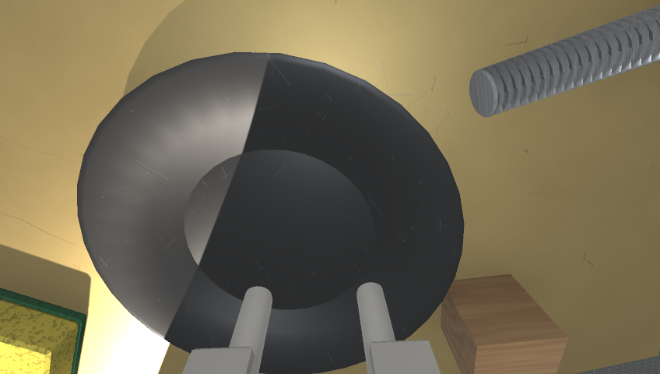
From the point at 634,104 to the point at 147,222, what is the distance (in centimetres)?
26.4

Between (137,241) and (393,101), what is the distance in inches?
6.23

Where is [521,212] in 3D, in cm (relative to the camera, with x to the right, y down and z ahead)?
(11.5, 1.5, 15.1)

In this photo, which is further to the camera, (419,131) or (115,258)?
(115,258)

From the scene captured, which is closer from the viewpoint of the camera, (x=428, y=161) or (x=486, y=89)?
(x=486, y=89)

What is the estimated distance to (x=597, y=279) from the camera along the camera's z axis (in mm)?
171

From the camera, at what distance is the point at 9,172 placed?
0.143m

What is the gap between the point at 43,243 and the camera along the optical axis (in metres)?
0.162

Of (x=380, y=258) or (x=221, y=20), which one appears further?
(x=380, y=258)

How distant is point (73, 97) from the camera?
12.7cm

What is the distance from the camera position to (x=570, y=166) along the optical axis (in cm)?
13.9

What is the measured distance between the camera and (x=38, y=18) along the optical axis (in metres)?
0.113

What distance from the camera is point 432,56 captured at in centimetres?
11.8

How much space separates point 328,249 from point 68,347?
205 millimetres

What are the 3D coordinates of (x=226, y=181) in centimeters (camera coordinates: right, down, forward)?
(-5.7, -0.3, 14.0)

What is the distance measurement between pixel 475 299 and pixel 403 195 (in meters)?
0.086

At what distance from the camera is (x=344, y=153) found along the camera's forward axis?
0.129 m
